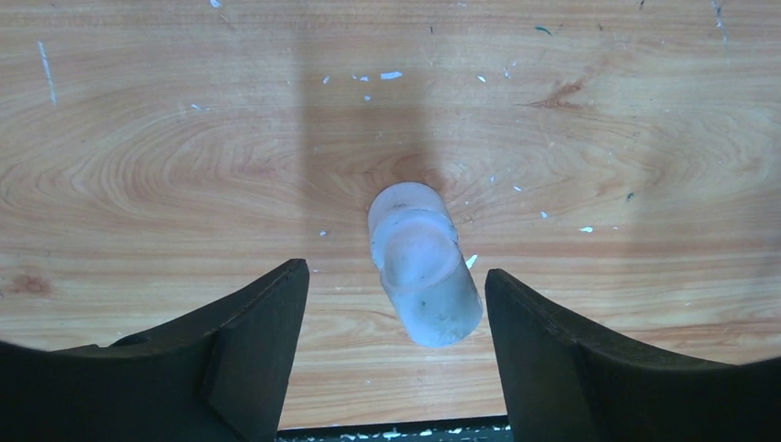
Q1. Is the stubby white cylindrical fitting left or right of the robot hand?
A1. Right

